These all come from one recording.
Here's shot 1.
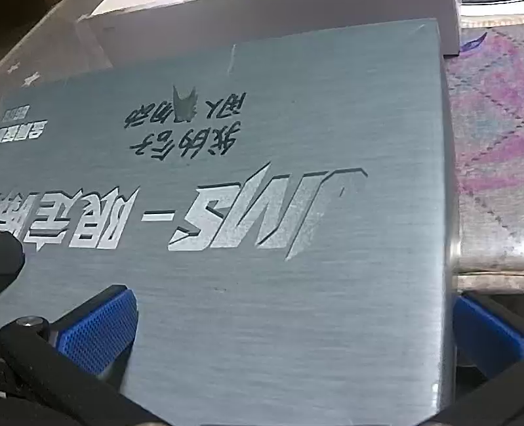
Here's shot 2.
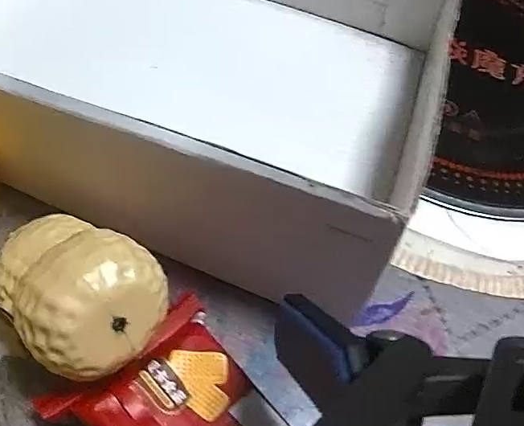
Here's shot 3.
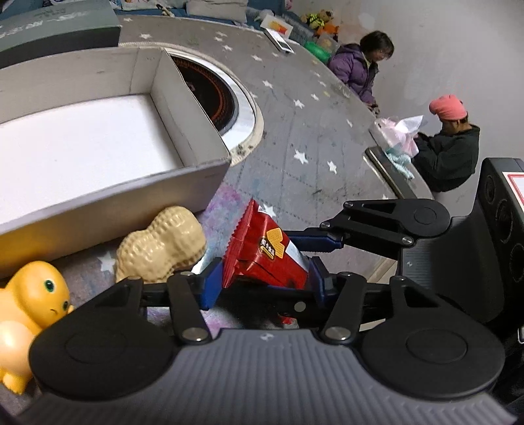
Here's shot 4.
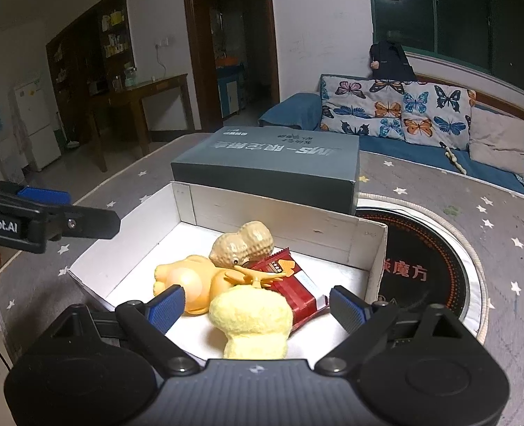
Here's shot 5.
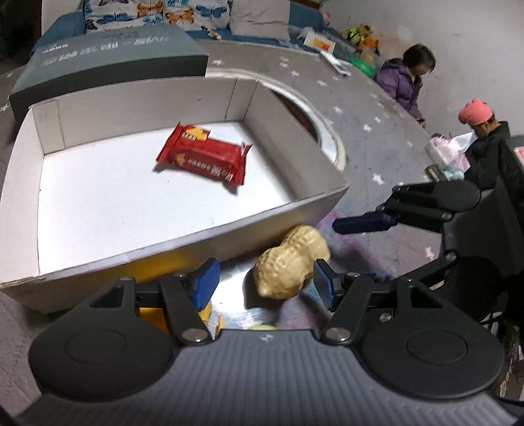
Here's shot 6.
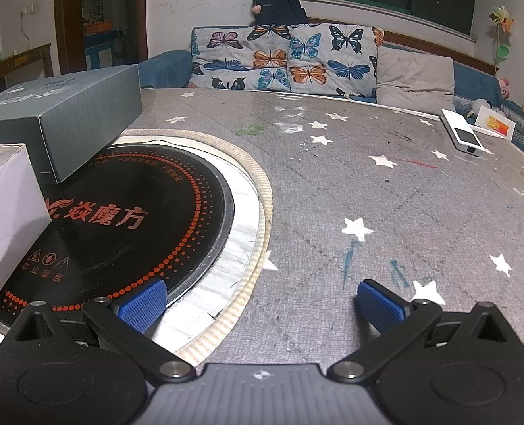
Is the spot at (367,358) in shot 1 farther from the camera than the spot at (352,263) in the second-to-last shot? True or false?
false
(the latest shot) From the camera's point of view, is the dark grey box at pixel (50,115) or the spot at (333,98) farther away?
the spot at (333,98)
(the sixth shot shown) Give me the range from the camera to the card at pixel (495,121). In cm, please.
140.6 centimetres
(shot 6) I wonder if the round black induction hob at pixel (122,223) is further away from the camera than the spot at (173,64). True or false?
false
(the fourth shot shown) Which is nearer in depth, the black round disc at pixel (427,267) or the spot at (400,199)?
the black round disc at pixel (427,267)
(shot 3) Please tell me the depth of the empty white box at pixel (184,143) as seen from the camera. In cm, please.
21.3 centimetres
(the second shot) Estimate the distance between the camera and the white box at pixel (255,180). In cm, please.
16.2 centimetres
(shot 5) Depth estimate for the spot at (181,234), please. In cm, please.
19.3 centimetres
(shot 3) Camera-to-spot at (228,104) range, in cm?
31.7 centimetres
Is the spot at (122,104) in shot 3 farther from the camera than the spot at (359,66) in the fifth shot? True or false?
false
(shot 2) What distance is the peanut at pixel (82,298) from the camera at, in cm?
14.8 centimetres
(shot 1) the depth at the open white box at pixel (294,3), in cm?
27.5 centimetres
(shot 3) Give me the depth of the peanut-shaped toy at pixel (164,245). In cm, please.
13.9 centimetres
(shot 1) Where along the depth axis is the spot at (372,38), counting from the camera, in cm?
17.5 centimetres
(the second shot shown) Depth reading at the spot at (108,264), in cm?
15.4 centimetres
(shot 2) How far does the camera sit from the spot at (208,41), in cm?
29.3 centimetres
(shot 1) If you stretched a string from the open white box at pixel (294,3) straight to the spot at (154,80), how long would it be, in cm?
11.5 centimetres
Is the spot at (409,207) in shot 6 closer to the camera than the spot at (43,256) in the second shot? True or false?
false
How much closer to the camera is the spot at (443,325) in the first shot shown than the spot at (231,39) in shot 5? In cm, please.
132.1 centimetres
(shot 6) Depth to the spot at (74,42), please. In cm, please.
177.9 centimetres
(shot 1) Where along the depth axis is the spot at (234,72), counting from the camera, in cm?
19.3 centimetres
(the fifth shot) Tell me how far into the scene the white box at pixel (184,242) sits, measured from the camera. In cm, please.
12.6 centimetres
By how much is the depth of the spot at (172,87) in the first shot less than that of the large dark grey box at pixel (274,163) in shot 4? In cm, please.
14.4 centimetres
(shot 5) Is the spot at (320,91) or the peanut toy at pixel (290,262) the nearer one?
the peanut toy at pixel (290,262)
